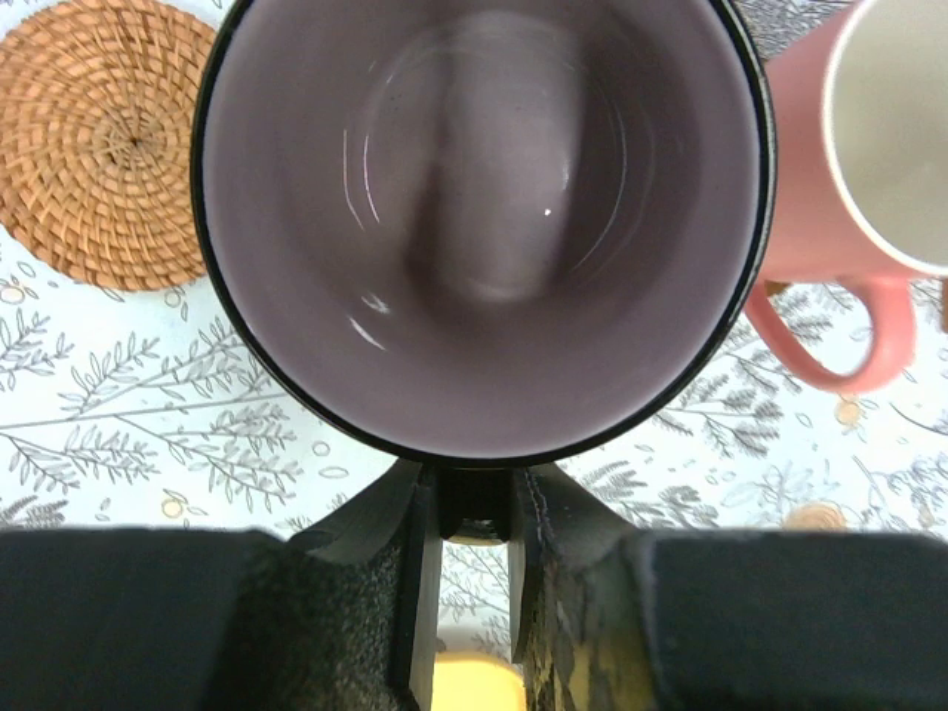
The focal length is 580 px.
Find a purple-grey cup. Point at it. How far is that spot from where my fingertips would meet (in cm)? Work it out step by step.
Where the fingertips would meet: pixel (476, 434), depth ≈ 14.9 cm
Purple-grey cup: pixel (482, 222), depth ≈ 14.0 cm
Forward = object depth − fingertip depth = 14.0 − 14.9 = -0.9 cm
Right of the fingertips ≈ 0.1 cm
Down from the fingertips ≈ -5.2 cm
Straight-line distance = √(forward² + right² + down²) = √((-0.9)² + 0.1² + (-5.2)²) = 5.3 cm
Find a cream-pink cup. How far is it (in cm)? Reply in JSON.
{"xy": [874, 148], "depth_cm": 21.2}
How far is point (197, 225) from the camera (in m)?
0.091
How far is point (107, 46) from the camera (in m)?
0.210
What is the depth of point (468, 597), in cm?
25.2
